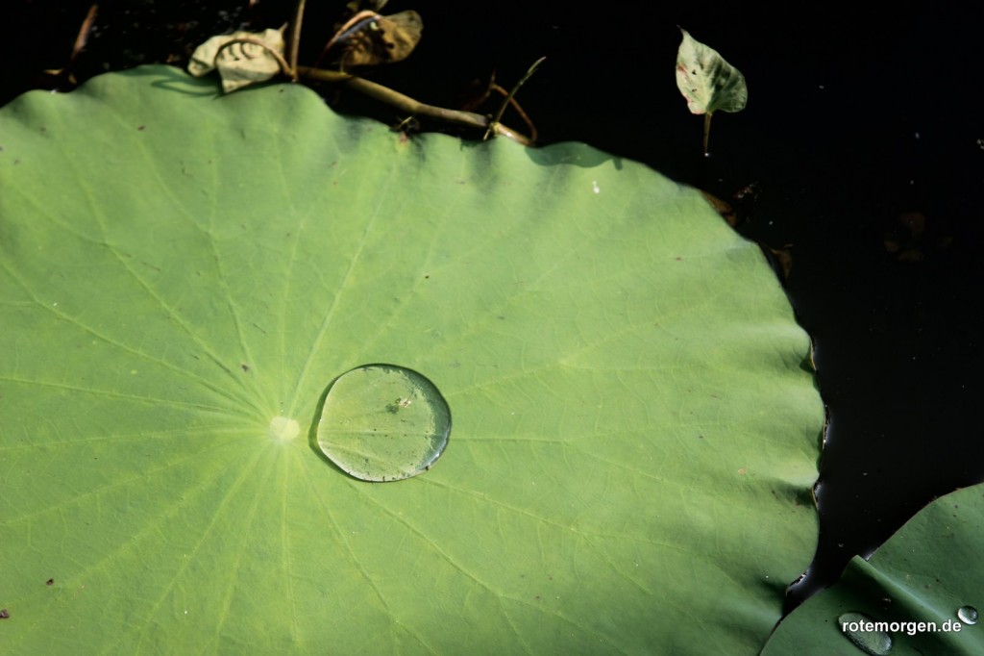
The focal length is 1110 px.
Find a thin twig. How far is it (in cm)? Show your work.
Pixel: (413, 104)
Edges: (299, 68), (531, 140)
Size in pixels = √((531 - 299)² + (140 - 68)²) = 243 px
True size ≈ 10.1 cm
Depth = focal length × true size / size in pixels = 1110 × 10.1 / 243 = 46.1 cm
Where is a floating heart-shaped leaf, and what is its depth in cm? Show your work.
Pixel: (707, 81)
Edges: (680, 30), (725, 111)
Size in pixels = √((725 - 680)² + (111 - 30)²) = 93 px
True size ≈ 3.6 cm
Depth = focal length × true size / size in pixels = 1110 × 3.6 / 93 = 43.0 cm
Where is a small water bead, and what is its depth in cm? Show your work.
Pixel: (383, 422)
Edges: (318, 423), (450, 423)
Size in pixels = 450 - 318 = 132 px
True size ≈ 4.5 cm
Depth = focal length × true size / size in pixels = 1110 × 4.5 / 132 = 37.8 cm
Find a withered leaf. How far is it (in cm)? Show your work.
Pixel: (380, 39)
Edges: (338, 60), (423, 25)
Size in pixels = √((423 - 338)² + (60 - 25)²) = 92 px
True size ≈ 3.9 cm
Depth = focal length × true size / size in pixels = 1110 × 3.9 / 92 = 47.1 cm
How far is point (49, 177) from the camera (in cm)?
40.8
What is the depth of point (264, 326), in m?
0.390
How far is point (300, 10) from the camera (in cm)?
46.3
